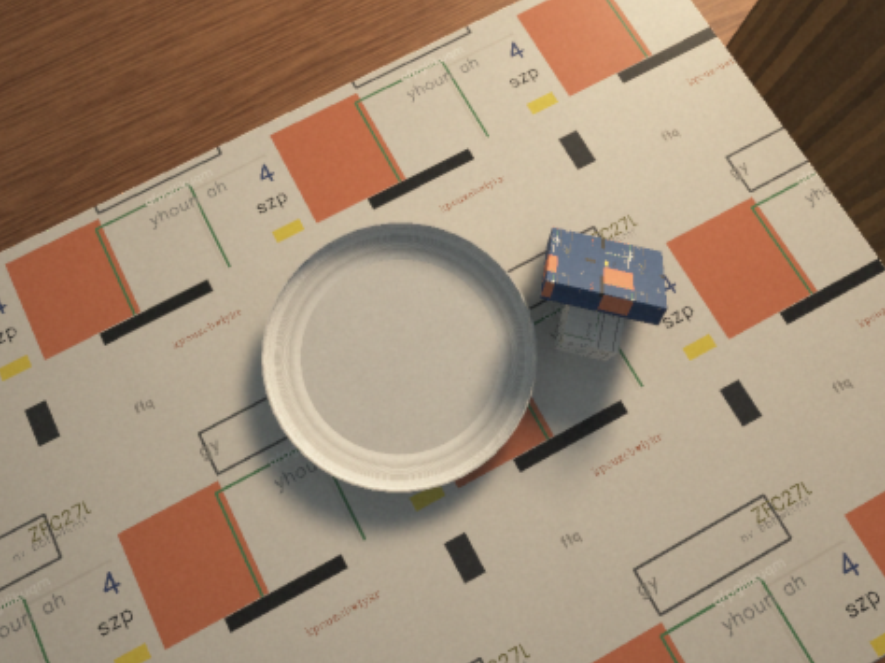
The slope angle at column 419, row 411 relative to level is 0 degrees.
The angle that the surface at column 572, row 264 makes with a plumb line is 57 degrees.
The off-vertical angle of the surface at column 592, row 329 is 90 degrees.
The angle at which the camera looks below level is 77 degrees.
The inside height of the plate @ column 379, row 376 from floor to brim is 0.013 m.
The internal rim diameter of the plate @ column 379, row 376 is 0.215 m.
